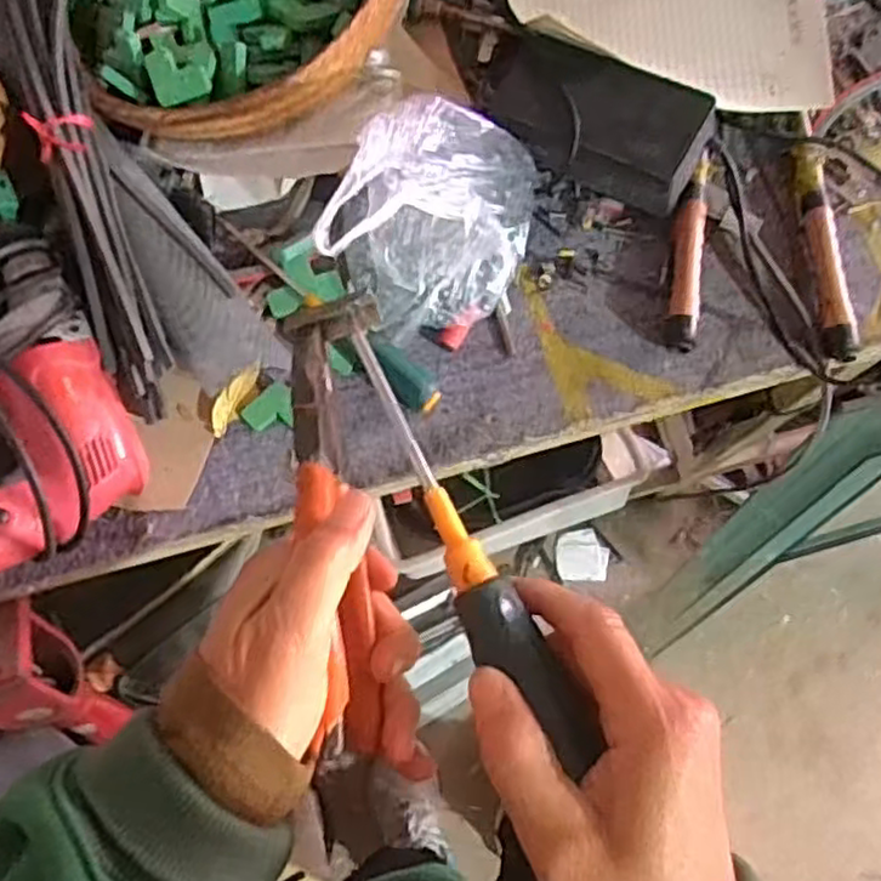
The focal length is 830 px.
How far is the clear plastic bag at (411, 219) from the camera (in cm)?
60.6
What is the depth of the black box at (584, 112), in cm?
65.8
